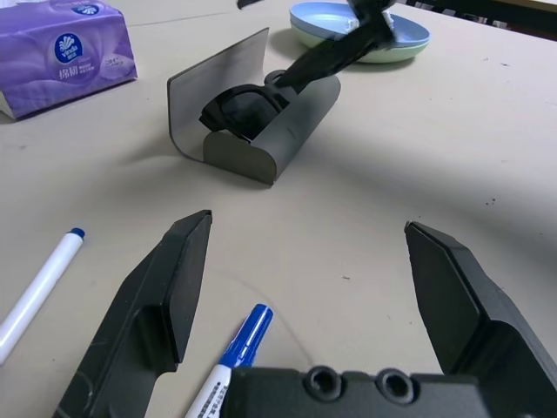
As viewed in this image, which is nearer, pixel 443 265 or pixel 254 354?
pixel 443 265

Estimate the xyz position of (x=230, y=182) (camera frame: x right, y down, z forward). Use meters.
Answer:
(-0.033, -0.020, 0.236)

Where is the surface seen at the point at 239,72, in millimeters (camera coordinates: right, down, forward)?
(-34, -123, 303)

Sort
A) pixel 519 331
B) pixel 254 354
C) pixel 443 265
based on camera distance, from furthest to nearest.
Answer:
pixel 254 354
pixel 443 265
pixel 519 331

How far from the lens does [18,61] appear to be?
9.93 inches

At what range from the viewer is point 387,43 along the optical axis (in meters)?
0.227

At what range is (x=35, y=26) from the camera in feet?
0.840

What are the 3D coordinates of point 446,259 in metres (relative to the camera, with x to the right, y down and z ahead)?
(0.047, 0.014, 0.095)

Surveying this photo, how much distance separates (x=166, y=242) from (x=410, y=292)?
0.137 metres

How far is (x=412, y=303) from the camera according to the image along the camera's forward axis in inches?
6.90

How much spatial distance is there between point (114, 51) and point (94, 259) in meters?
0.223

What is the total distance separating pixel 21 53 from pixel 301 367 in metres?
0.291

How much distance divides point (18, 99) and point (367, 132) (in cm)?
28.2

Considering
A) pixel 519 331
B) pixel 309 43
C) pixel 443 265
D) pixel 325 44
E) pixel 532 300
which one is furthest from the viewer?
pixel 309 43

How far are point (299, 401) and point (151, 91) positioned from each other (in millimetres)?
332

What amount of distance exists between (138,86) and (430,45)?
422mm

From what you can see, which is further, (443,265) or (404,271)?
(404,271)

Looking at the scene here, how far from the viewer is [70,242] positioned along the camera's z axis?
0.178m

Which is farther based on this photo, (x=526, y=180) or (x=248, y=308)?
(x=526, y=180)

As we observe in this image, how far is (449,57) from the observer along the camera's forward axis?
0.470 m

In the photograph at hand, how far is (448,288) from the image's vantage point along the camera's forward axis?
0.093m

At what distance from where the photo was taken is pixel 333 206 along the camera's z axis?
0.739ft

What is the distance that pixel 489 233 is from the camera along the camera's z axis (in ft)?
0.714
